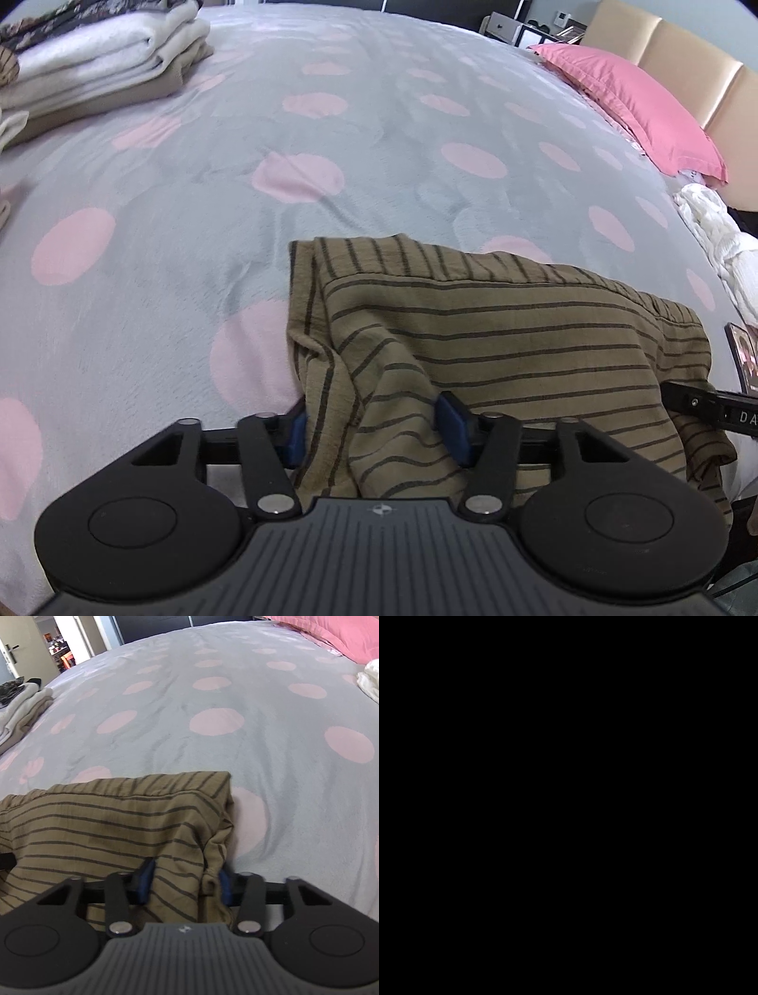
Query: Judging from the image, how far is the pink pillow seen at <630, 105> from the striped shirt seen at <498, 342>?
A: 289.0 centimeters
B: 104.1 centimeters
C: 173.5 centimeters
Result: B
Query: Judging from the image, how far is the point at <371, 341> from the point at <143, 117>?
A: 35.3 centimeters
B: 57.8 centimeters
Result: A
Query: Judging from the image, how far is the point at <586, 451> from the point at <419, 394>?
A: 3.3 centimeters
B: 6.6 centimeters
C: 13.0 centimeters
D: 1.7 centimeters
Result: B
